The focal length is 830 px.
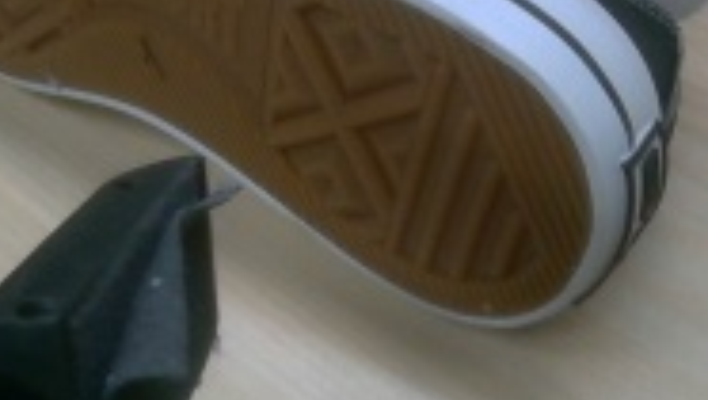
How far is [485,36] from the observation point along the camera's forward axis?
0.13 m

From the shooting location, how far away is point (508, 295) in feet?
0.55

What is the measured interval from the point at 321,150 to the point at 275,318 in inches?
1.63

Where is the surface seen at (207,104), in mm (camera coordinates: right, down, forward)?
(-33, -22, 189)

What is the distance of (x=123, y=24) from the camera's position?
190mm

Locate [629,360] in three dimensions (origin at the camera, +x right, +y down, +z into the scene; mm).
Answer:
(58, 33, 172)

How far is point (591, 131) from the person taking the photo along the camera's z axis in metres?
0.14

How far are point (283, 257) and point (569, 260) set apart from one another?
74mm

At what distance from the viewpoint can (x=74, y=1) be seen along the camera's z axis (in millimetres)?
195

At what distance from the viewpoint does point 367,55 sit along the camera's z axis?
15.1 centimetres

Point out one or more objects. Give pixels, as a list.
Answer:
- tan sole (207, 17)

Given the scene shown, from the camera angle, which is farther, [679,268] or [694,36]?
[694,36]

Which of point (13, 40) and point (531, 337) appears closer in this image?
point (531, 337)

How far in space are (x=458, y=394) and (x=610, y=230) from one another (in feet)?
0.16

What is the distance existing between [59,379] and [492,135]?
0.09 metres

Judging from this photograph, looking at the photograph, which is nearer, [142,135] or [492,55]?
[492,55]

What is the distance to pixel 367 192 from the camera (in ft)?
0.56

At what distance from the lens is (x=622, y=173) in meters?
0.14
